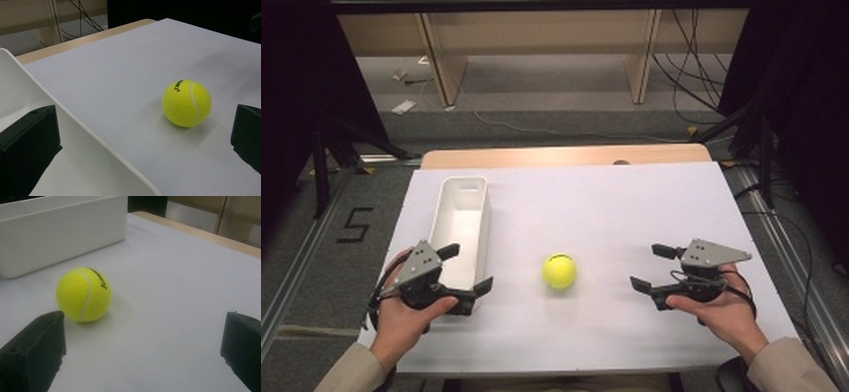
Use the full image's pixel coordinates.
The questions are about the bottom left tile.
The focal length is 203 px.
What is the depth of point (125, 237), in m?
0.470
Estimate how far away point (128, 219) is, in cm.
56.0
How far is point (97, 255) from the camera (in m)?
0.404
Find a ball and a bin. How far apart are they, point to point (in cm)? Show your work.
Ball: at (84, 294), depth ≈ 22.2 cm
Bin: at (53, 231), depth ≈ 34.2 cm
Difference in the image plane ≈ 13.7 cm
Depth difference = 34.2 - 22.2 = 12.0 cm
Distance = sqrt(difference in the image plane^2 + depth difference^2) = sqrt(13.7^2 + 12.0^2) = 18.2 cm
